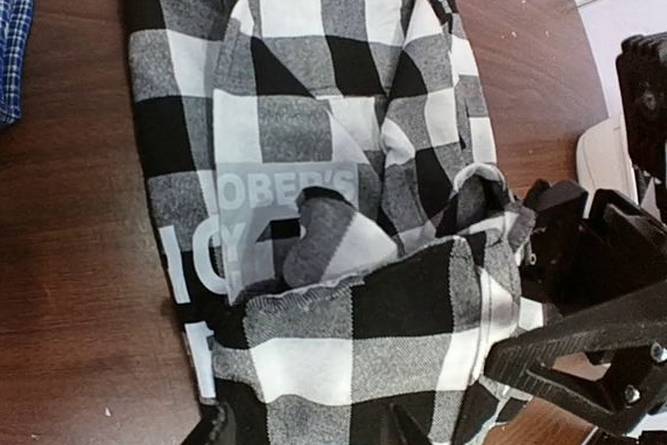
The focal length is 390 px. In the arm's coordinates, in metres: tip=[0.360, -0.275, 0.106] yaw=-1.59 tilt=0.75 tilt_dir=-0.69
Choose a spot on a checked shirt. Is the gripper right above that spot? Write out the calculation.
Checked shirt: at (330, 220)
Going straight down, the gripper lands at: (221, 365)
Gap right in the picture ≈ 0.040 m
Gap up in the picture ≈ 0.063 m
Picture right, in the arm's axes = (cos(yaw), sin(yaw)) = (cos(-1.59), sin(-1.59)) = (-0.019, -1.000)
Picture up, in the arm's axes = (-sin(yaw), cos(yaw)) = (1.000, -0.019)
Move = gap right × picture right + gap up × picture up = 0.040 × (-0.019, -1.000) + 0.063 × (1.000, -0.019) = (0.062, -0.041) m
Goal = tip + move = (0.360, -0.275) + (0.062, -0.041) = (0.422, -0.316) m
Distance to move = √(0.062² + (-0.041)²) = 0.074 m
Lined up (within 0.02 m)? 0.074 ≥ 0.02, so no
